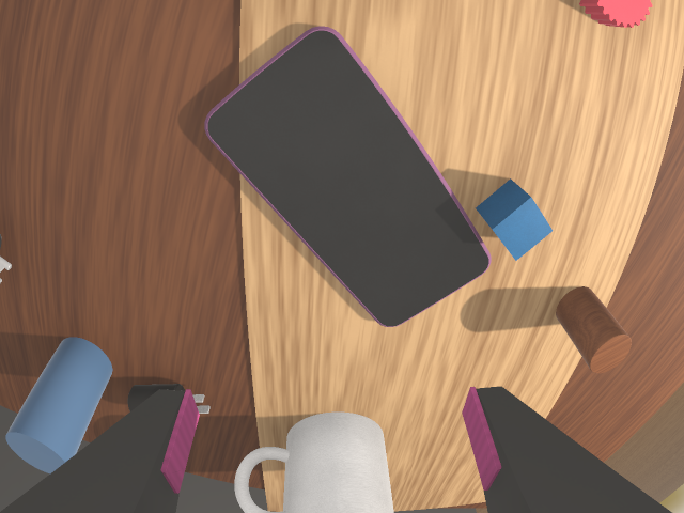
quick check: the mug at (326, 467) or the phone at (348, 177) closer to cam?
Answer: The phone
How far does the cylinder at (593, 329) lie from the point of view of this shot?
Answer: Around 21.4 centimeters
So how far is the block at (514, 218) from the mug at (326, 467)?
Answer: Around 19.5 centimeters
Compared with the block at (514, 218), is point (2, 386) farther from the camera?
Answer: Yep
Quick one: point (33, 398) or point (22, 341), which is farther out from the camera?
Answer: Point (22, 341)
